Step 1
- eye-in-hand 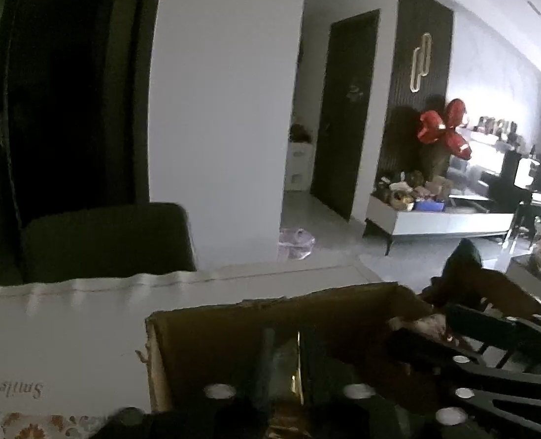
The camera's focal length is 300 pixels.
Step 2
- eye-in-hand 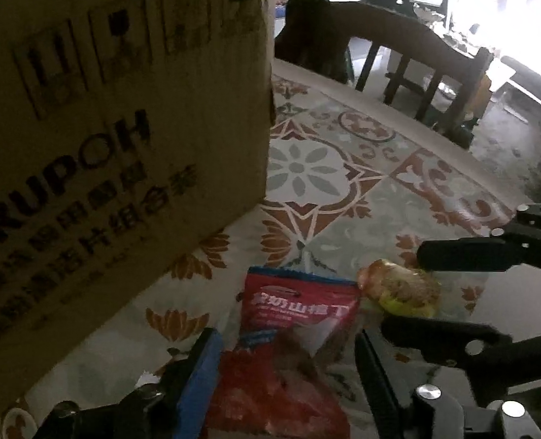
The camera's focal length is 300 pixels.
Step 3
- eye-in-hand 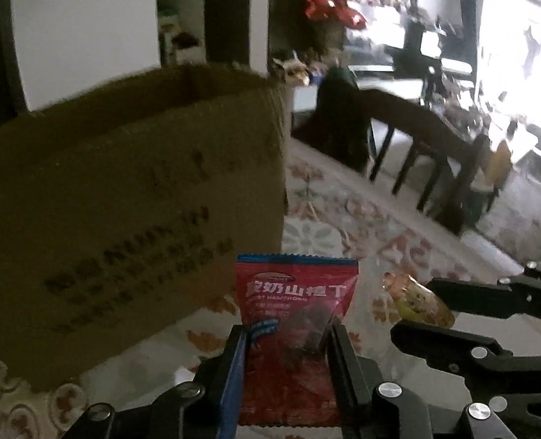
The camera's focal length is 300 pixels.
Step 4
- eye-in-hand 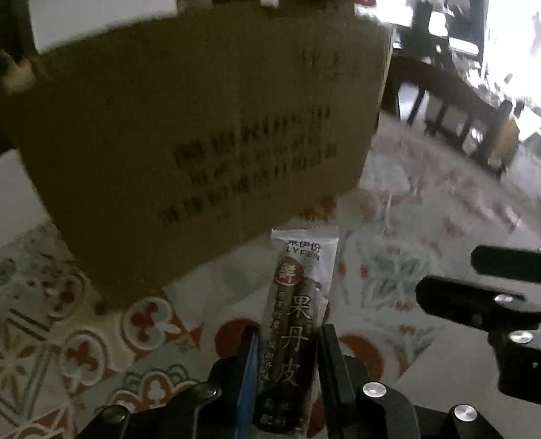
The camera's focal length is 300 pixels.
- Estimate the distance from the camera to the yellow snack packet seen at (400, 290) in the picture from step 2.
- 13 centimeters
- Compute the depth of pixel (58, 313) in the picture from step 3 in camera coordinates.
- 14 centimeters
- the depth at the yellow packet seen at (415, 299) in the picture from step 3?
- 14 centimeters
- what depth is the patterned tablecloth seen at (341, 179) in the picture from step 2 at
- 20 centimeters
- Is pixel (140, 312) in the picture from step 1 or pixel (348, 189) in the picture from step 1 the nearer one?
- pixel (140, 312) in the picture from step 1
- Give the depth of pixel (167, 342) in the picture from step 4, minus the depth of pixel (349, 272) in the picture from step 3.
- 3 centimeters
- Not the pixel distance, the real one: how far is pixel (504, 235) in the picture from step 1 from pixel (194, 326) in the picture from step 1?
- 385 centimeters
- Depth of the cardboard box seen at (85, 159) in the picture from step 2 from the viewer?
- 8 centimeters
